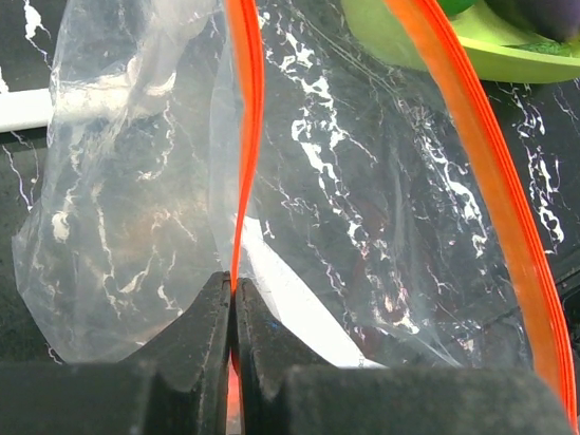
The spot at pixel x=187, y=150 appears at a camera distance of 350 millimetres.
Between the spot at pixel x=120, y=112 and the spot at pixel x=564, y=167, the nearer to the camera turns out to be the spot at pixel x=120, y=112.
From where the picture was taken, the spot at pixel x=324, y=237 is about 401 millimetres away.
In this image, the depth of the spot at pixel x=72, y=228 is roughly 306 millimetres.
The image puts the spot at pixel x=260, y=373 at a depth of 72 millimetres.
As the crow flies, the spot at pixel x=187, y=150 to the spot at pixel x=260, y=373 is 297 millimetres.
